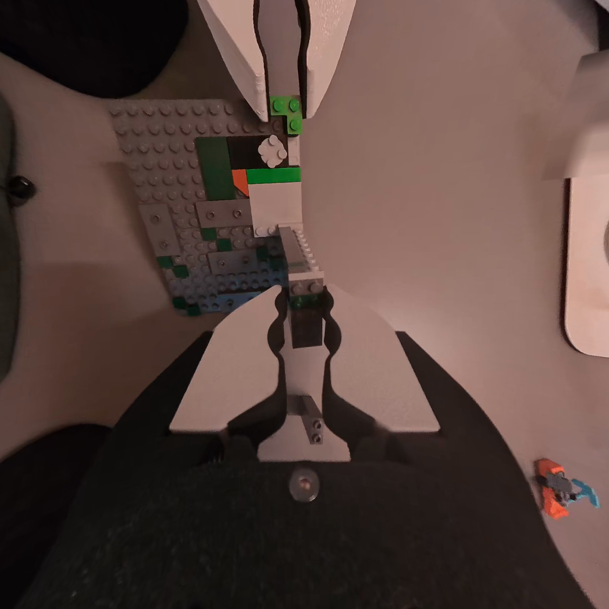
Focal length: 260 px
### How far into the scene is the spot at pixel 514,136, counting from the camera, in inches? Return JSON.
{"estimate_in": 9.9}

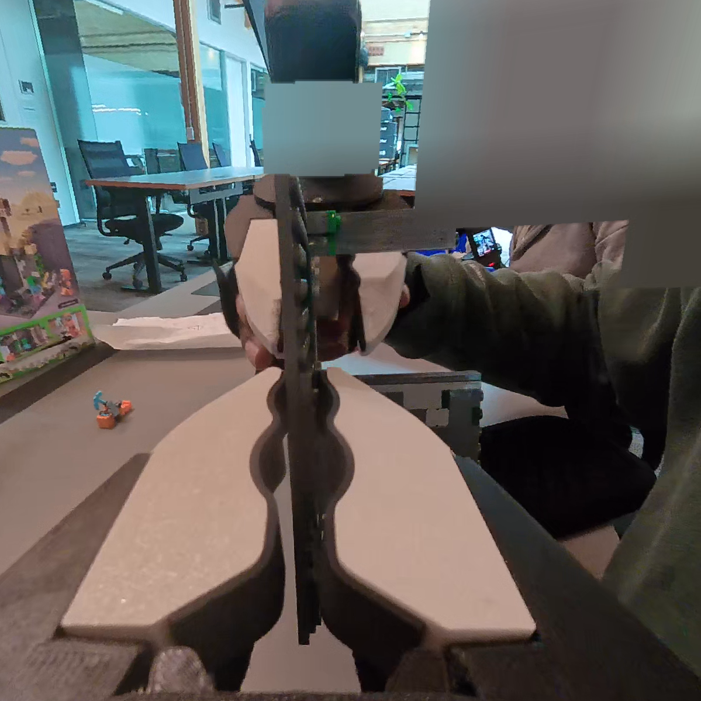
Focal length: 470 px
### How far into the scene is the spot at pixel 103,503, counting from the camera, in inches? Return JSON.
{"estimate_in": 3.0}

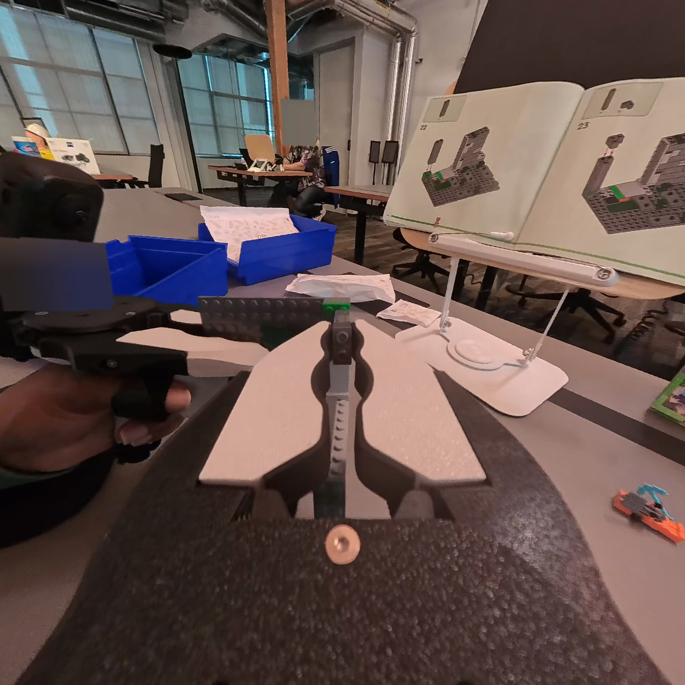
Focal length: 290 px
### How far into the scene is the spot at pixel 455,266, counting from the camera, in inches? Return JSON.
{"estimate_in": 17.2}

